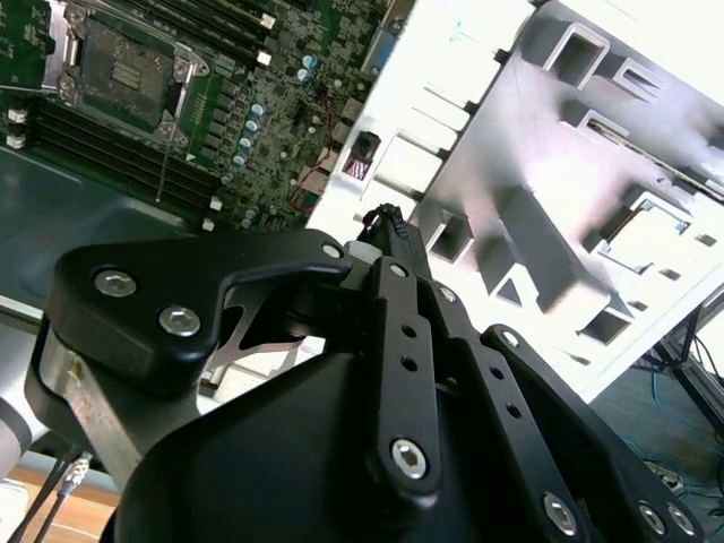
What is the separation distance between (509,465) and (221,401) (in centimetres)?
21.9

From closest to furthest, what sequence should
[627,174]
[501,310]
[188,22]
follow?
1. [188,22]
2. [627,174]
3. [501,310]

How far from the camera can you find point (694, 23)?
0.966 ft

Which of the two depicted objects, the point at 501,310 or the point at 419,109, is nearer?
the point at 419,109

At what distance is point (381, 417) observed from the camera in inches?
2.76

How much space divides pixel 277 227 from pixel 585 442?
0.308 meters

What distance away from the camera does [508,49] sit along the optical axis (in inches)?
12.25

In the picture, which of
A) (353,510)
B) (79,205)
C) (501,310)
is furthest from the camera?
(501,310)

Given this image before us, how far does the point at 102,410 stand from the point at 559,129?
0.349m

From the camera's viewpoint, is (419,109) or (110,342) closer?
(110,342)

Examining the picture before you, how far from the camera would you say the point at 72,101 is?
318 mm

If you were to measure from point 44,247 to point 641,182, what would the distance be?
0.430 meters

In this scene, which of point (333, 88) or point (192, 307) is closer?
point (192, 307)

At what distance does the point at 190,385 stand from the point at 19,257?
0.250m

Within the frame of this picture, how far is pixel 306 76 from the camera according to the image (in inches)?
11.78

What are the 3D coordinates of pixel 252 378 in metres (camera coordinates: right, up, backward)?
(-0.060, -0.062, -0.251)

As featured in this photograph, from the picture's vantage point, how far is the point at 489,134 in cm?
33.8

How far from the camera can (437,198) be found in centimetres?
36.7

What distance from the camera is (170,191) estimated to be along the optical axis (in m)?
0.354

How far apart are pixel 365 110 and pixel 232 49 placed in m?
0.176

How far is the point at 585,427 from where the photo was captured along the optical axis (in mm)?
96

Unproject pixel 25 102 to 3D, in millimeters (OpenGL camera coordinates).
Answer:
(-237, 117, -314)

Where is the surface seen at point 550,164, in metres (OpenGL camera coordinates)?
(0.148, 0.081, -0.348)
